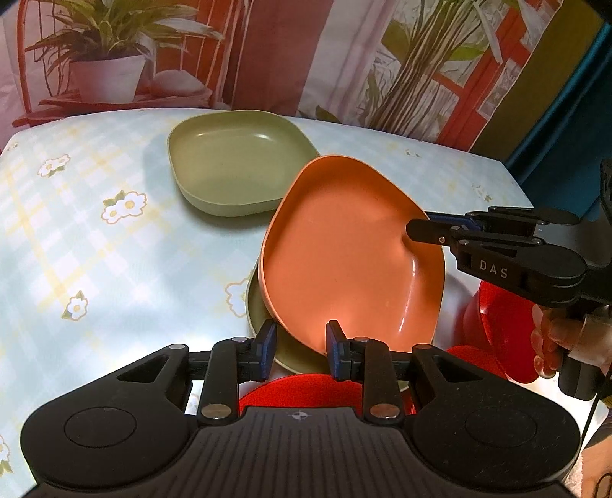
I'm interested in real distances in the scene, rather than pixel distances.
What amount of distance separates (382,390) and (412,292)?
0.506ft

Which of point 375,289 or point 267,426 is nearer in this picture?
point 267,426

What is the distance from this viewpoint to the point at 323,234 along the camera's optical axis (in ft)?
0.639

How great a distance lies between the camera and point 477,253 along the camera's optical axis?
152 mm

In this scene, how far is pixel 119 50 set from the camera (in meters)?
0.275

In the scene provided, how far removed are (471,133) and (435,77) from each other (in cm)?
17.1

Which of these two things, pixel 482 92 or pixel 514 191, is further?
pixel 514 191

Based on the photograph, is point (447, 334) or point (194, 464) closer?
point (194, 464)

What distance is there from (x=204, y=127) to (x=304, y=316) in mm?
234

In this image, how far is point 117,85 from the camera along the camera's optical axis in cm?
32.1

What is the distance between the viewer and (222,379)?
0.246 ft

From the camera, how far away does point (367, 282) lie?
0.659 feet

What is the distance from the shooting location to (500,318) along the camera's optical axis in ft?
0.817

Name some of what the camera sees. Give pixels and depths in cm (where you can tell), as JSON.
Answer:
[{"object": "tabletop", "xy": [96, 249], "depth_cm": 19.6}, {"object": "red bowl", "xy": [505, 326], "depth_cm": 24.6}, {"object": "green plate", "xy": [256, 307]}]

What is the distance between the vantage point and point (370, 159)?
1.172 feet

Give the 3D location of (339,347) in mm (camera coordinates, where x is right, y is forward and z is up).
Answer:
(15, 111, -36)

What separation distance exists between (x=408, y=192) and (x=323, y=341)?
0.822ft

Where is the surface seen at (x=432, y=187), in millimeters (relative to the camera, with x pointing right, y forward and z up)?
(184, 362, 99)
